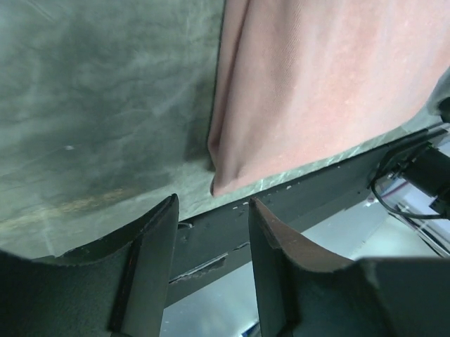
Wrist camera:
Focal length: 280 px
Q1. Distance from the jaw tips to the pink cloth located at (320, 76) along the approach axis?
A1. approximately 4.6 centimeters

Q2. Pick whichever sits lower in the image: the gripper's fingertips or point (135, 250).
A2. point (135, 250)

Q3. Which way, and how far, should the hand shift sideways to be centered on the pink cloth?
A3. 5.5 centimeters right

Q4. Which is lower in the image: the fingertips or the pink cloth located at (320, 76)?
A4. the fingertips

